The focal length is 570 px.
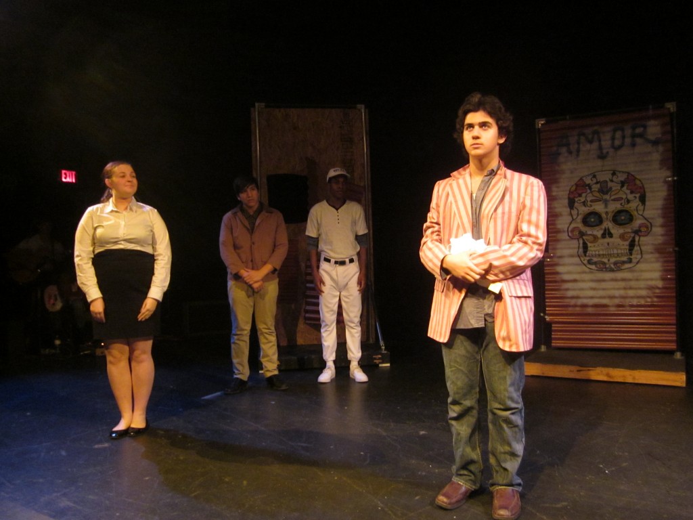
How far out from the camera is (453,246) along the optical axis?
221cm

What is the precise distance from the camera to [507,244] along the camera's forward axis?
223 centimetres

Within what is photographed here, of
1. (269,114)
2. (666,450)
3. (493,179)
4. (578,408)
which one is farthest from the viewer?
(269,114)

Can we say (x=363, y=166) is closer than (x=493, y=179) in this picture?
No

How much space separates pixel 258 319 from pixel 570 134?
3.21 m

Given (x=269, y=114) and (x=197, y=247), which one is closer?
(x=269, y=114)

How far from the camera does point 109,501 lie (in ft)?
8.12

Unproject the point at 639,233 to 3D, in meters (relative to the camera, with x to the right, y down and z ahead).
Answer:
(2.53, -0.23, 4.93)

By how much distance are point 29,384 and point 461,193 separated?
4.34 m

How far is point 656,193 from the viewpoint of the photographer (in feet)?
15.9

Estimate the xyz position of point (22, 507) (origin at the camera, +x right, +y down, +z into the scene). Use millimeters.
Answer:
(-1389, 1061, 2445)

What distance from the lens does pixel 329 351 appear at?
4.77 metres

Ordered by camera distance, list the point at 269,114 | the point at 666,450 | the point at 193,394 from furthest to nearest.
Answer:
the point at 269,114, the point at 193,394, the point at 666,450

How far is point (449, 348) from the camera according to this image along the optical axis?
232cm

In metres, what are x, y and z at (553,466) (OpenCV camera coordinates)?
(1.00, 1.00, 2.76)

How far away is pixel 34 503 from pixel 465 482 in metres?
1.86

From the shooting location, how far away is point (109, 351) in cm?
336

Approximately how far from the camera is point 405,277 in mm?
6570

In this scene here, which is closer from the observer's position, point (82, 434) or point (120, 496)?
point (120, 496)

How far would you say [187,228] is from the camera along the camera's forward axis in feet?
25.0

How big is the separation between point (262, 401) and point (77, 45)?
4243 millimetres

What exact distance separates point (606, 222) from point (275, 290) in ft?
9.82

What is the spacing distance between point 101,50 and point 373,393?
179 inches
